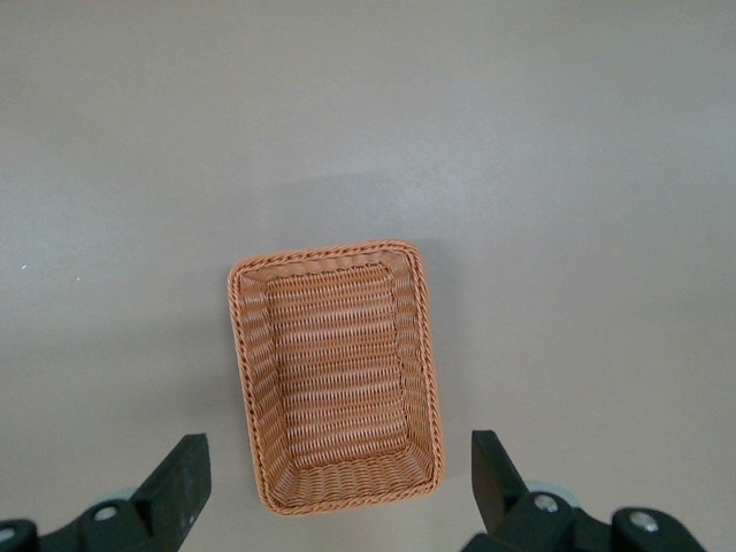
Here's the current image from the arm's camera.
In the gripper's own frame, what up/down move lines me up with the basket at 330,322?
0.053m down
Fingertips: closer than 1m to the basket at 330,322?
yes
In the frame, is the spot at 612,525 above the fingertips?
no
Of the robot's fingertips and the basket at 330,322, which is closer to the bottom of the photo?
the robot's fingertips
